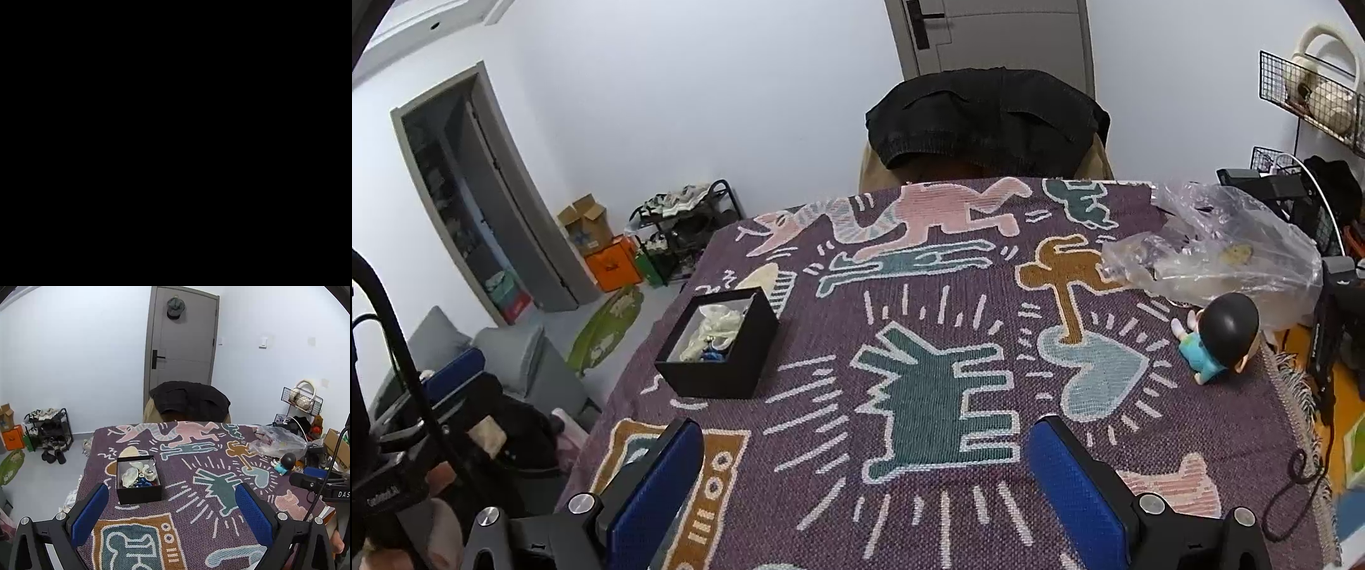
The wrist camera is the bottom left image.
The shoe rack at (47, 430) or the patterned purple cloth at (193, 489), farther from camera?

shoe rack

Which has the lower depth value, the open black box at (139, 481) or the small black-haired figurine at (283, 462)?

open black box

Judging from the image, how far is the patterned purple cloth at (193, 489) from the open black box at (139, 481) in millimetres? Just the number.

149

Depth reading at the black jacket at (189, 402) in millimetres? Just the number.

874

